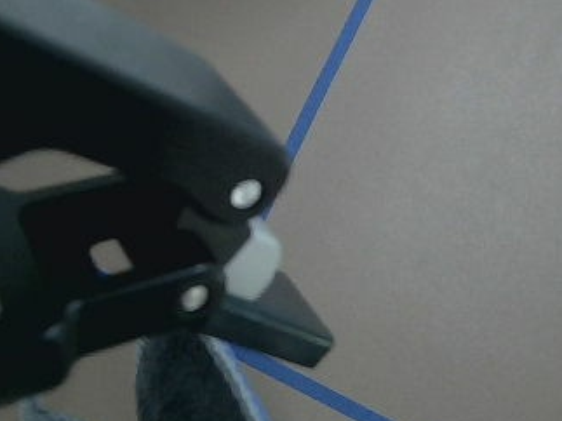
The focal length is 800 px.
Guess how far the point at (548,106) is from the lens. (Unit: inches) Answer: 23.2 in
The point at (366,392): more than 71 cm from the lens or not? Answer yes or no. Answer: No
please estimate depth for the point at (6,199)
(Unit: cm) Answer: 13.4 cm
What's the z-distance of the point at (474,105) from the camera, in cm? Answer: 57.7 cm
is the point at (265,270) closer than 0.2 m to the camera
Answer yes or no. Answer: Yes
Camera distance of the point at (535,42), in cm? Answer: 60.4 cm
